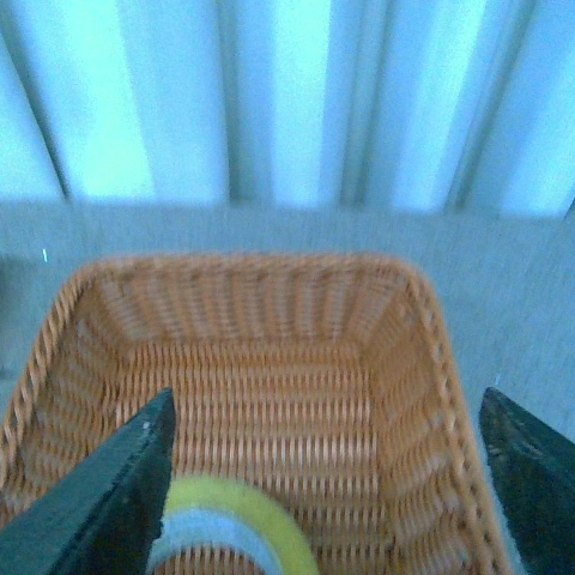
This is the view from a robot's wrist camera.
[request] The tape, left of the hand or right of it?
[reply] Hmm, left.
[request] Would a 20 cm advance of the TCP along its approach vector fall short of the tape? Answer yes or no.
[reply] No
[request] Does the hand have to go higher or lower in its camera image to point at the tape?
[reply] Down, in the camera frame.
